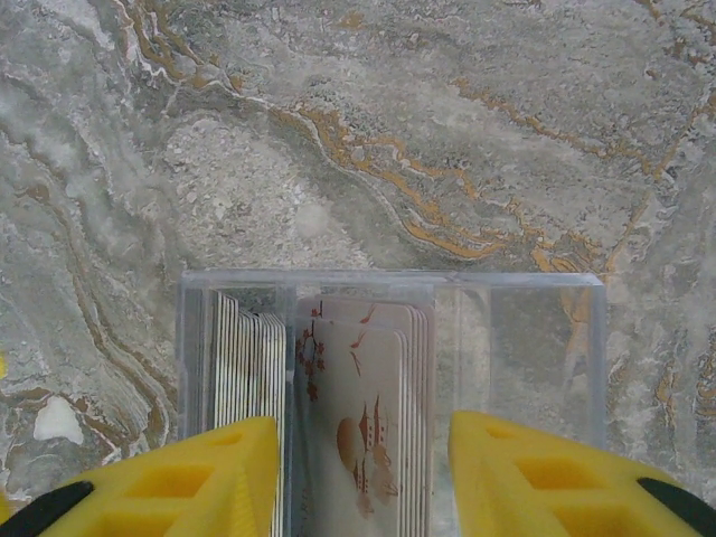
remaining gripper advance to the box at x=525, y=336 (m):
0.05
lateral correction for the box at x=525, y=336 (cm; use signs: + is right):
5
